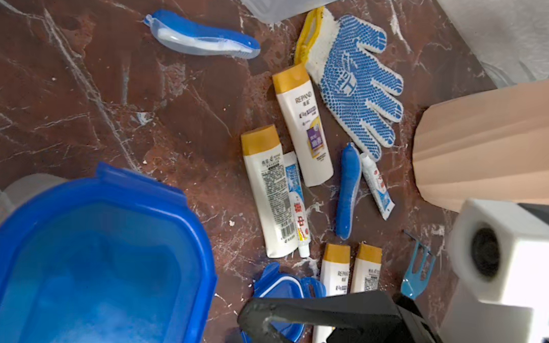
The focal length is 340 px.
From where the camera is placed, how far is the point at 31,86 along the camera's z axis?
21.0 centimetres

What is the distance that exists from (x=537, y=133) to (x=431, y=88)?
0.646 feet

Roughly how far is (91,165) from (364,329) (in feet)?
0.67

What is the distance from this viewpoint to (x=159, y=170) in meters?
0.27

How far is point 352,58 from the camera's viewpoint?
16.86 inches

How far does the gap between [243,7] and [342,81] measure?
15.1 centimetres

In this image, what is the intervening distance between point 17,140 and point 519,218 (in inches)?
10.57

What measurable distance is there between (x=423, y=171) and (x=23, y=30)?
1.688ft

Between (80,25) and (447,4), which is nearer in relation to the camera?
(80,25)

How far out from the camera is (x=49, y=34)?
0.705 feet

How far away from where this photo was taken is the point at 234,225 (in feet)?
1.07

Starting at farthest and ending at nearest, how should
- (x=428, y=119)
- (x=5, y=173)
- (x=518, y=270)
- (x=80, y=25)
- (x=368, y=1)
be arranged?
(x=428, y=119)
(x=368, y=1)
(x=80, y=25)
(x=5, y=173)
(x=518, y=270)

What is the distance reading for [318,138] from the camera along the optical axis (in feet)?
1.19

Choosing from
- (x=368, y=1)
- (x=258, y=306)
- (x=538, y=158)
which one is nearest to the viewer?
(x=258, y=306)

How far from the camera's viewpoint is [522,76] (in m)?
0.79

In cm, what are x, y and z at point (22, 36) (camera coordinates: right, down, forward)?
(-16.3, -8.2, 20.5)

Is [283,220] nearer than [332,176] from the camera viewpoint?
Yes

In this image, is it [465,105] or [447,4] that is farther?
[447,4]

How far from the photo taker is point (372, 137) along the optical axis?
0.46m

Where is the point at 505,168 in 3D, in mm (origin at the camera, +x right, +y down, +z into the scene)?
(277, -5, 440)

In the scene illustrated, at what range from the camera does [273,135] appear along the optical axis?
1.065ft

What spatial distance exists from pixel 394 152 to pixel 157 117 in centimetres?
36.7

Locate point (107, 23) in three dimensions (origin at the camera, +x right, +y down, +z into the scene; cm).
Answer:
(-12.4, -10.3, 23.9)
